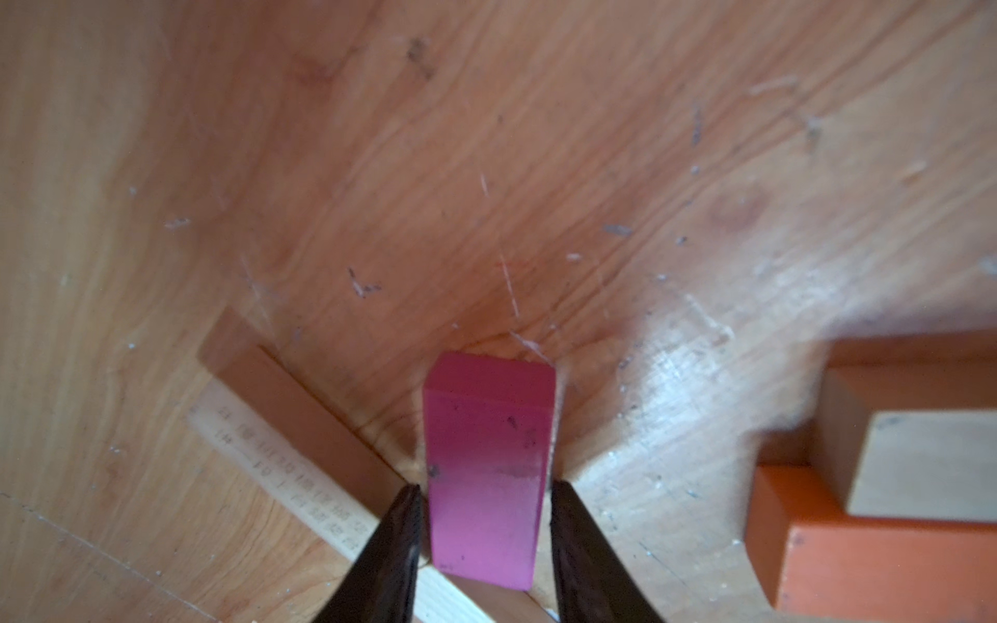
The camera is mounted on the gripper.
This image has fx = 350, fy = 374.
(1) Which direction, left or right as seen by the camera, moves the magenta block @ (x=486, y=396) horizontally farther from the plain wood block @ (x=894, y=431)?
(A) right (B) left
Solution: (B) left
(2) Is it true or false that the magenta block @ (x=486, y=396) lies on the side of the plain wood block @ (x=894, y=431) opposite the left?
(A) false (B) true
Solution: (A) false
